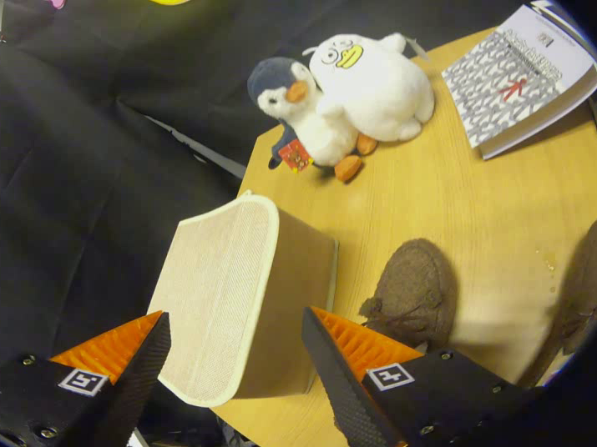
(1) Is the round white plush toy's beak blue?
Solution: No, the round white plush toy's beak is yellow.
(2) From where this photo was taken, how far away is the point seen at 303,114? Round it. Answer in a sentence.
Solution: The point seen at 303,114 lies at roughly 37 centimeters from the camera.
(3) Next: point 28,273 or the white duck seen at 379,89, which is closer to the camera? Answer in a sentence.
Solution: Between point 28,273 and the white duck seen at 379,89, the one closer to the camera is the white duck seen at 379,89.
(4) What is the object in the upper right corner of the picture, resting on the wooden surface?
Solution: It is a thick book with a grey and white patterned cover.
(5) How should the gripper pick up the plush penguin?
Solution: It should close gently around the penguin's soft body and avoid pulling on its tag.
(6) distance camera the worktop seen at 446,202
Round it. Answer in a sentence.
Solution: Seen from the camera, the worktop seen at 446,202 lies at a depth of 31 centimeters.
